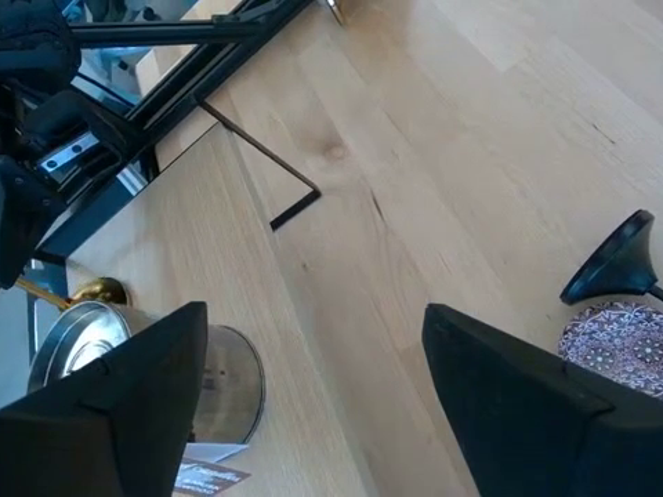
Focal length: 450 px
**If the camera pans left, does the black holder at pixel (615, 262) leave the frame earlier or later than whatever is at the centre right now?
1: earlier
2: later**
1

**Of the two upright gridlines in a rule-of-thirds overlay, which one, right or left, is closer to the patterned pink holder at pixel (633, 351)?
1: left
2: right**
2

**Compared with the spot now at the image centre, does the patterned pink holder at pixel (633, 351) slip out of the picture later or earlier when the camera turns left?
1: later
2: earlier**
2

